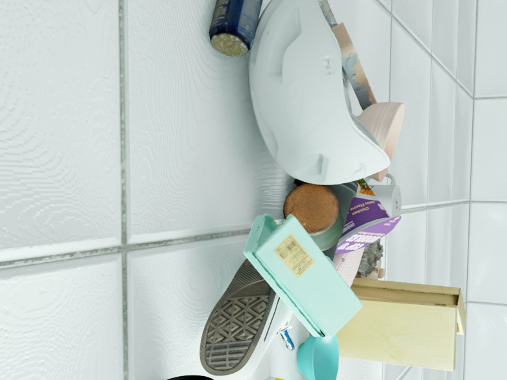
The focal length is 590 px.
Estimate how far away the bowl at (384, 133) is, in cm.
108.0
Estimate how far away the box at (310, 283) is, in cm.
75.5
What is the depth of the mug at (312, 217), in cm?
87.7
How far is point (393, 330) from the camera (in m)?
1.110
